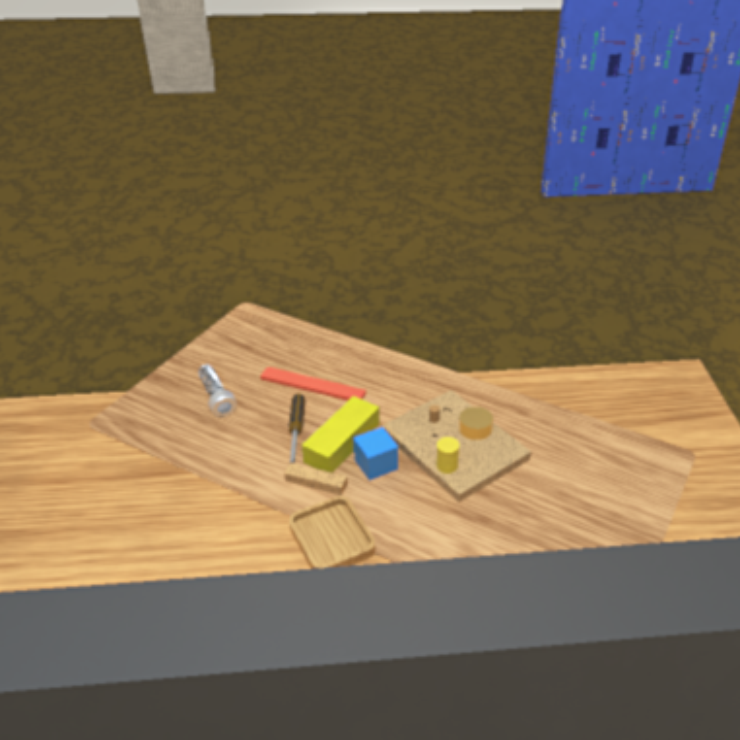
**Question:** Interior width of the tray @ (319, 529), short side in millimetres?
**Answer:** 59 millimeters

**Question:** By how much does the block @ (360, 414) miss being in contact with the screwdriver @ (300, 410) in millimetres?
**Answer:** 8 millimeters

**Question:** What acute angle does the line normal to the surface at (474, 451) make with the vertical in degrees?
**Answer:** 0°

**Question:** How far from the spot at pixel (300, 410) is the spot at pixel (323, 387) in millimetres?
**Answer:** 60 millimeters

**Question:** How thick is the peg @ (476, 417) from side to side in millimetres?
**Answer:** 38 millimeters

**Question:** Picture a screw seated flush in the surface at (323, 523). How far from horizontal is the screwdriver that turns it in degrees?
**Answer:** 89°

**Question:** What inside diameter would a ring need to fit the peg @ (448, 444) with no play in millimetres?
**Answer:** 24 millimeters

